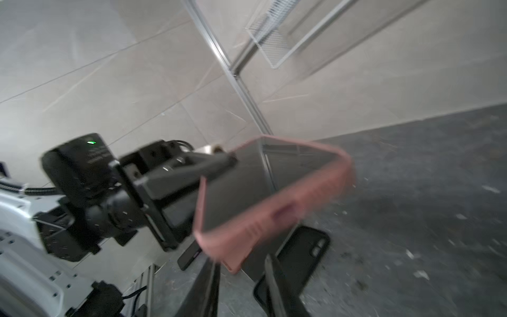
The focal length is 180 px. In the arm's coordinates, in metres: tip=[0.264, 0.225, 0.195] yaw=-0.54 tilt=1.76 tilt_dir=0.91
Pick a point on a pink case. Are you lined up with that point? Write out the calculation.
Pink case: at (228, 243)
Where the gripper would land if lowered vertically: below the picture
Gap right in the picture ≈ 0.011 m
Gap up in the picture ≈ -0.024 m, ignoring height (the point only appears above the landing spot because of the viewpoint)
Picture right, in the arm's axes = (cos(yaw), sin(yaw)) = (cos(-0.54), sin(-0.54)) = (0.858, -0.514)
Picture up, in the arm's axes = (-sin(yaw), cos(yaw)) = (0.514, 0.858)
Move = gap right * picture right + gap up * picture up = 0.011 * (0.858, -0.514) + (-0.024) * (0.514, 0.858) = (-0.003, -0.026) m
Goal = tip + move = (0.264, 0.225) + (-0.003, -0.026) = (0.261, 0.199) m
Length of the move = sqrt((-0.003)^2 + (-0.026)^2) = 0.026 m
Lined up (within 0.02 m)? 0.026 >= 0.02, so no
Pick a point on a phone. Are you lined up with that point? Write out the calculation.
Phone: at (256, 201)
Where the gripper would land if lowered vertically: below the picture
Gap right in the picture ≈ 0.025 m
Gap up in the picture ≈ -0.011 m, ignoring height (the point only appears above the landing spot because of the viewpoint)
Picture right, in the arm's axes = (cos(yaw), sin(yaw)) = (cos(-0.54), sin(-0.54)) = (0.858, -0.514)
Picture up, in the arm's axes = (-sin(yaw), cos(yaw)) = (0.514, 0.858)
Move = gap right * picture right + gap up * picture up = 0.025 * (0.858, -0.514) + (-0.011) * (0.514, 0.858) = (0.016, -0.022) m
Goal = tip + move = (0.264, 0.225) + (0.016, -0.022) = (0.280, 0.203) m
Length of the move = sqrt(0.016^2 + (-0.022)^2) = 0.027 m
Lined up (within 0.02 m)? 0.027 >= 0.02, so no
